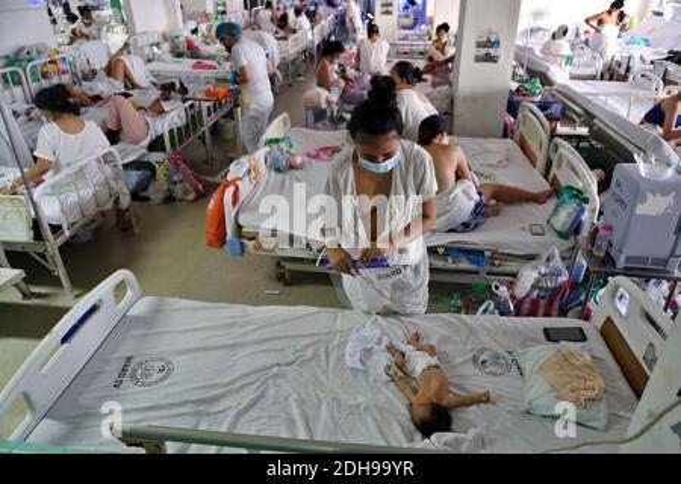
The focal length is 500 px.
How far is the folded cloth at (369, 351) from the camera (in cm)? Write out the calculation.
Opposite edges: (370, 320), (370, 377)
True size ≈ 27.5 cm
Apparent size = 377 - 320 = 57 px
Distance = focal length · true size / apparent size = 500 · 27.5 / 57 = 241.2 cm
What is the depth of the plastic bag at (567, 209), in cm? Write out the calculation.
Opposite edges: (576, 187), (559, 237)
True size ≈ 34.7 cm
Apparent size = √((576 - 559)² + (237 - 187)²) = 53 px
Distance = focal length · true size / apparent size = 500 · 34.7 / 53 = 327.4 cm
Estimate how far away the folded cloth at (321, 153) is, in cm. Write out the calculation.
Opposite edges: (306, 154), (340, 150)
True size ≈ 32.7 cm
Apparent size = √((340 - 306)² + (154 - 150)²) = 34 px
Distance = focal length · true size / apparent size = 500 · 32.7 / 34 = 480.9 cm
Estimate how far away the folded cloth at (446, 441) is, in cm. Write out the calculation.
Opposite edges: (416, 445), (485, 445)
True size ≈ 26.6 cm
Apparent size = 485 - 416 = 69 px
Distance = focal length · true size / apparent size = 500 · 26.6 / 69 = 192.8 cm
